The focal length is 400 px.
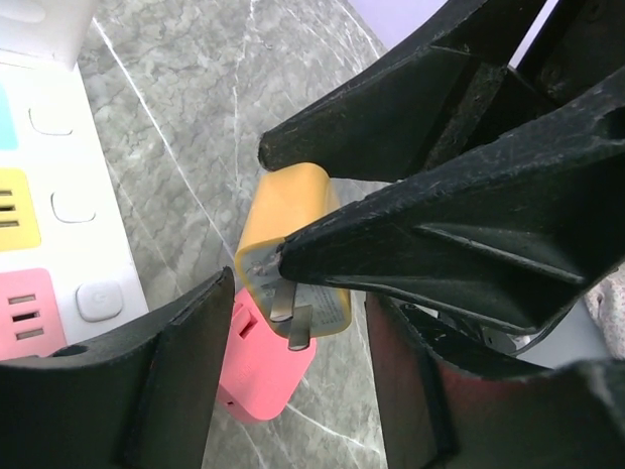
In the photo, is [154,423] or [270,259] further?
[270,259]

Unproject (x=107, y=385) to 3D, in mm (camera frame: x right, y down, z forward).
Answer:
(-32, 24, 61)

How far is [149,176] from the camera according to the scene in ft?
0.740

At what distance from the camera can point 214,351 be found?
0.124 metres

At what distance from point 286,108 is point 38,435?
0.321 m

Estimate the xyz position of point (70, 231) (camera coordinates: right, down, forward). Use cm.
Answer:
(-9.6, -0.1, 15.6)

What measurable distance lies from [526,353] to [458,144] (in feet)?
1.300

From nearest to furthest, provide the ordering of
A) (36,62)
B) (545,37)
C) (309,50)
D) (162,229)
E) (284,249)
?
(284,249)
(545,37)
(36,62)
(162,229)
(309,50)

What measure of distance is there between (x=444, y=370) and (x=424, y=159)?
101 millimetres

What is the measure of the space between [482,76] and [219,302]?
0.114 m

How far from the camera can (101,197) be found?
6.70 inches

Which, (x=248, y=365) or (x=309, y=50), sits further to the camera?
(x=309, y=50)

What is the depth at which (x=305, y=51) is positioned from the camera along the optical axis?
1.336 ft

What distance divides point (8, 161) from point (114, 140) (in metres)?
0.073

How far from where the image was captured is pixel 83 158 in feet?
0.564

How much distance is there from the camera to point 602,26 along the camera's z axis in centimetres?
10.7

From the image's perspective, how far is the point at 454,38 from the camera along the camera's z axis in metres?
0.118

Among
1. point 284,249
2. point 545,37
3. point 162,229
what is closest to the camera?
point 284,249

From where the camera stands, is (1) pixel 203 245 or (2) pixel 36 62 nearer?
(2) pixel 36 62

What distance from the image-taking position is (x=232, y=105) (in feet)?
0.975

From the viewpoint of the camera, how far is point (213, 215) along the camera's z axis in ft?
0.798

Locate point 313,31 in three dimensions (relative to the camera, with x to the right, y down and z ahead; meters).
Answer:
(0.001, -0.227, 0.440)

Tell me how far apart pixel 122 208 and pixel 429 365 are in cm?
18.6
